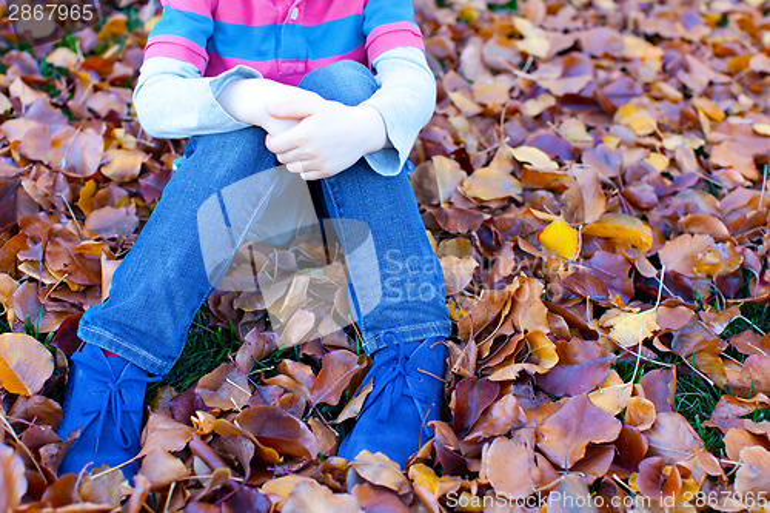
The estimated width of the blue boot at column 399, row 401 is 2.8 inches.
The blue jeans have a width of 12.8 inches.
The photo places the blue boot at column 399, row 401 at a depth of 34.1 inches.
